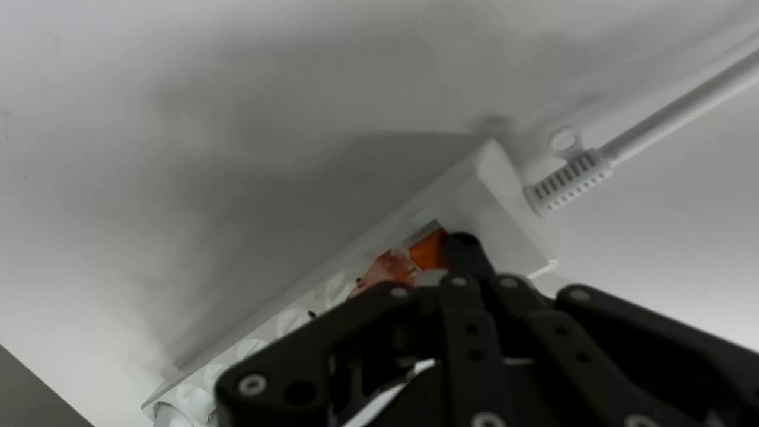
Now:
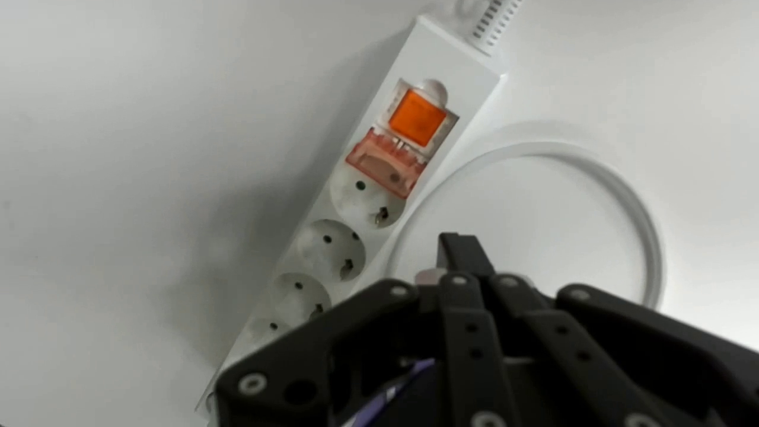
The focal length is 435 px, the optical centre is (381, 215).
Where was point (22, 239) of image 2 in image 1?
[16, 150]
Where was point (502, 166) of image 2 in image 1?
hidden
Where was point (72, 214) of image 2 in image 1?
[79, 152]
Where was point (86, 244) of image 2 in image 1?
[86, 186]
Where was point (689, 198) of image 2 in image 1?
out of view
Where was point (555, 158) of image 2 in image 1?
hidden
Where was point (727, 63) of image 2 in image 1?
out of view
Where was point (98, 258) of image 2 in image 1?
[96, 206]
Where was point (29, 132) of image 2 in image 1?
[55, 51]
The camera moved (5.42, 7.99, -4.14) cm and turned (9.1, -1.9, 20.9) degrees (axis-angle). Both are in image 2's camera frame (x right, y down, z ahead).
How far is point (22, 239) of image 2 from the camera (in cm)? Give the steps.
In image 1: (16, 150)
Lens distortion: small
Without the rotation = (16, 150) rotated by (-9.1, 1.9, -20.9) degrees = (48, 348)
Parallax in y = 348 − 239 = 109 px
Pixels from centre = 348 − 215 = 133 px
Depth = (focal length × move down − pixels from centre × move ahead) ÷ parallax = (435 × 7.99 − 133 × (-4.14)) ÷ 109 = (3475.65 − (-550.62)) ÷ 109 = 4026.27 ÷ 109 = 36.9 cm
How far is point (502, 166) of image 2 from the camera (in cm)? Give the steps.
In image 1: hidden, so can't triangulate
Depth by eye ≈ 24.6 cm
